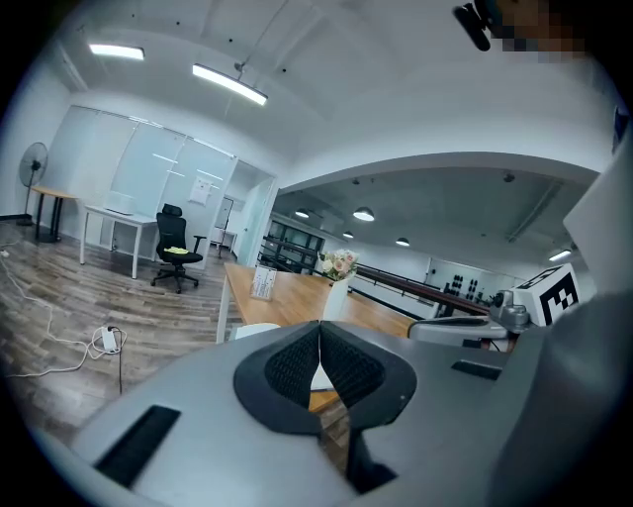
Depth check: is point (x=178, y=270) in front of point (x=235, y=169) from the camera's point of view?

Yes.

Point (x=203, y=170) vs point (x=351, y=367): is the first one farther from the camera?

Yes.

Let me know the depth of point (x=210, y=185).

2.39 m.

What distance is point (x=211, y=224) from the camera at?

2.56 m.

